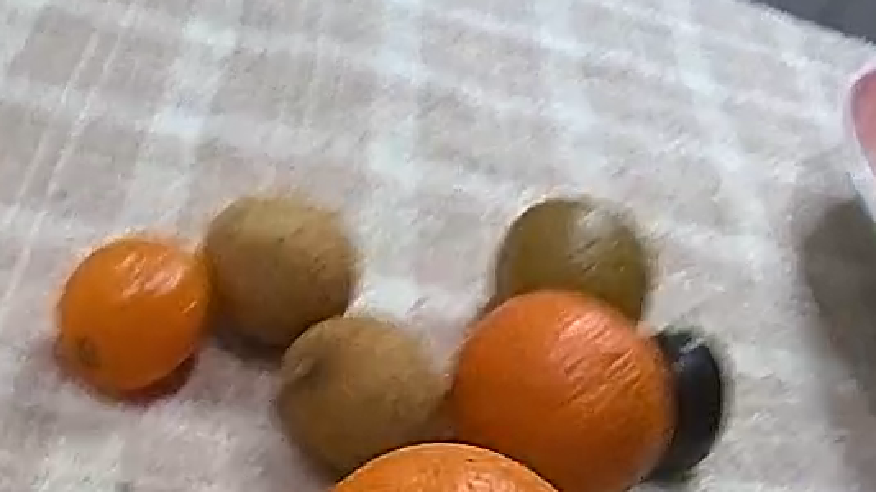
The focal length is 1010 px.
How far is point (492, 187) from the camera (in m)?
0.232
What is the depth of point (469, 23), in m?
0.282
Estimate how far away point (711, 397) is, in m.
0.183
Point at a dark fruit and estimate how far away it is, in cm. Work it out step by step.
Location: (701, 384)
Opposite edges: (689, 473), (691, 330)
Apparent span = sqrt((691 - 689)^2 + (473 - 330)^2) = 143 px
True span ≈ 2.7 cm
Distance from the camera = focal length * true span / apparent span = 1010 * 2.7 / 143 = 19.1 cm
